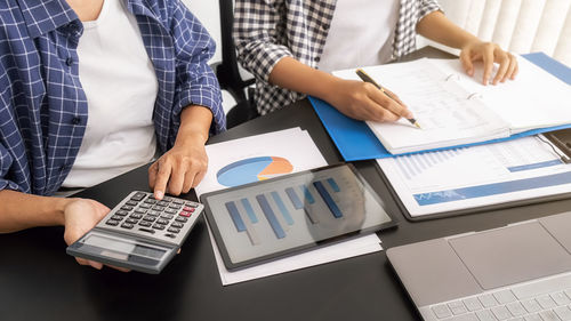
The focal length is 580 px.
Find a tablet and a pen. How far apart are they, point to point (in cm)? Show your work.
Tablet: pixel (292, 214), depth ≈ 73.2 cm
Pen: pixel (381, 89), depth ≈ 91.7 cm
Gap across the image ≈ 22.9 cm
Depth gap = 91.7 − 73.2 = 18.5 cm
Straight-line distance = √(gap across the image² + depth gap²) = √(22.9² + 18.5²) = 29.4 cm
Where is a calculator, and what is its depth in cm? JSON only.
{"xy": [139, 232], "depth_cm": 68.3}
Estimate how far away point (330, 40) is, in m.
1.20
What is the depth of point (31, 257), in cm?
69.5
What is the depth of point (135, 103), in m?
0.95
